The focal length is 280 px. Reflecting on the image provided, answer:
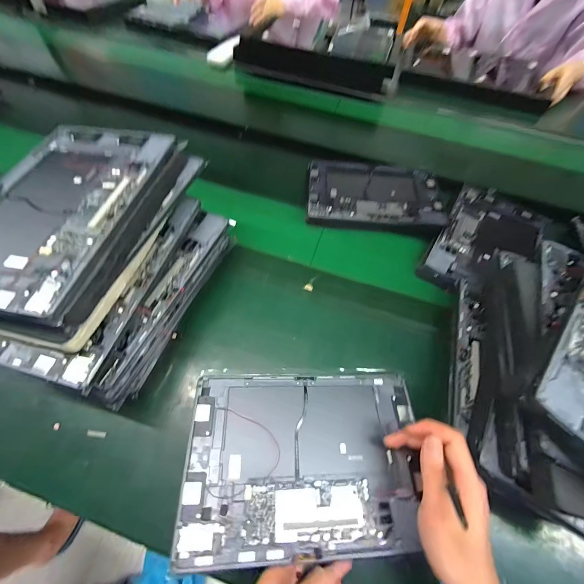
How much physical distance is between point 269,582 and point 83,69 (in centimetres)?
150.9

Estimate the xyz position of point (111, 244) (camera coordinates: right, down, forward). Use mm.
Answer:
(-172, -45, 264)

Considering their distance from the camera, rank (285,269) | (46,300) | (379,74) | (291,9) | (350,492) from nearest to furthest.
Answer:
(46,300) → (350,492) → (285,269) → (379,74) → (291,9)

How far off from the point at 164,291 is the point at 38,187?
0.661ft

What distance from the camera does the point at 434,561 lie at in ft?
0.727

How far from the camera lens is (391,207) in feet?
1.677

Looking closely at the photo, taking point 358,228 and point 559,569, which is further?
point 358,228

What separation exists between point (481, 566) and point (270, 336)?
0.987ft

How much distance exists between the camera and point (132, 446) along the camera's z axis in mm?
332

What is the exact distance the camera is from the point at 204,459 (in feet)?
0.930

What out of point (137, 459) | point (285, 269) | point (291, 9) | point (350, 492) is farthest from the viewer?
point (291, 9)

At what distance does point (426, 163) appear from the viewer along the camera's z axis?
104.0cm

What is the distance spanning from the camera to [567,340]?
0.244m

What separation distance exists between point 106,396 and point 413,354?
0.390m

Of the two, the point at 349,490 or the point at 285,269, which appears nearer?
the point at 349,490

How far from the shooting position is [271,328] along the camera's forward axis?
0.411 meters

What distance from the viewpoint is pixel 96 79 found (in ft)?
3.380

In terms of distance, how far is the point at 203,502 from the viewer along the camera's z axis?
0.867 feet

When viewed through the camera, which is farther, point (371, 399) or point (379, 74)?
point (379, 74)

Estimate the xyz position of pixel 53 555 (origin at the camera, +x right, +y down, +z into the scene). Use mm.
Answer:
(-670, 739, 775)

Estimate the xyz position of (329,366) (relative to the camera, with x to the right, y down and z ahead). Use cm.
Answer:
(5.3, 10.4, 38.5)

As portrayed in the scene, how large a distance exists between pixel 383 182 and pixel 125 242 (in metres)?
0.479

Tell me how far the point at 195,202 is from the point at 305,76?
87.5cm
